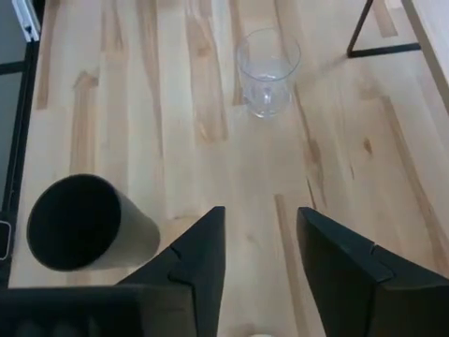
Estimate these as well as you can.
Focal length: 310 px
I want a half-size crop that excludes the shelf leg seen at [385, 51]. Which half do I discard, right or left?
Right
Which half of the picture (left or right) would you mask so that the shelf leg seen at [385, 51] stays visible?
Left
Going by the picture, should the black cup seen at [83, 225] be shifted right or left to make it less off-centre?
Right
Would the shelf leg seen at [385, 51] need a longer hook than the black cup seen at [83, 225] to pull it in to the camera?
Yes
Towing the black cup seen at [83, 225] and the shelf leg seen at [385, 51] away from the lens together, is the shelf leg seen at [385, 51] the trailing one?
No
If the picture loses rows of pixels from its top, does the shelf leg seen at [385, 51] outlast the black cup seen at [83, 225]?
No
